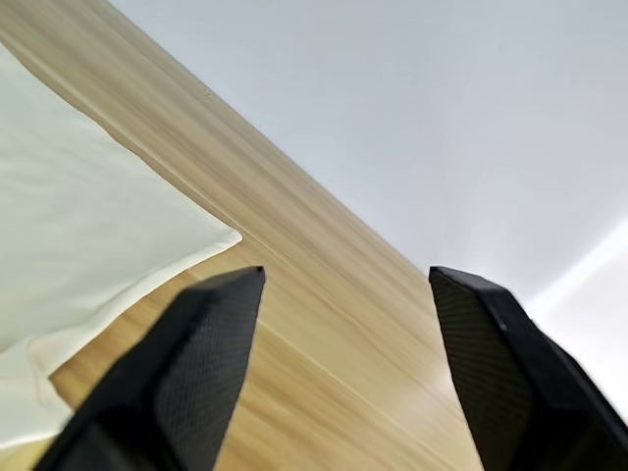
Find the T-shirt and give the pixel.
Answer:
[79,195]

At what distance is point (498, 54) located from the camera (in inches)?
20.21

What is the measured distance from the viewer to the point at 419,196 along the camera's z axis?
2.088ft

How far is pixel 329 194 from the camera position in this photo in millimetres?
655

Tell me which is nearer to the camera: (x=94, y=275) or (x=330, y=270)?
(x=94, y=275)

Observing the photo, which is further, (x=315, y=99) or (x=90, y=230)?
(x=315, y=99)

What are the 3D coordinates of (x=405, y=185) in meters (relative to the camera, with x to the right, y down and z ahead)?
(0.185, -0.142, 0.630)

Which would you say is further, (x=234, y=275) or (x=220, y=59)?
(x=220, y=59)

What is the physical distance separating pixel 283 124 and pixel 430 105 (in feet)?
0.939

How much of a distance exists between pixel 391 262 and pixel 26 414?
0.584m

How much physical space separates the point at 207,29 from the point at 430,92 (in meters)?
0.426

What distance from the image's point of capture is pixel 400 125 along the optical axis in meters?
0.583

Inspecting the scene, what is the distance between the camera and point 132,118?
35.2 cm

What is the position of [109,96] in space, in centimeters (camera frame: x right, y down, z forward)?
(-24.6, -18.3, 34.9)

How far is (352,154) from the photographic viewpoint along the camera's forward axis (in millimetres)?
614

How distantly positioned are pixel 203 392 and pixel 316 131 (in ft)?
1.987

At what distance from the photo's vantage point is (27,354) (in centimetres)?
15.2

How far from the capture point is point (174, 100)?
0.453 metres
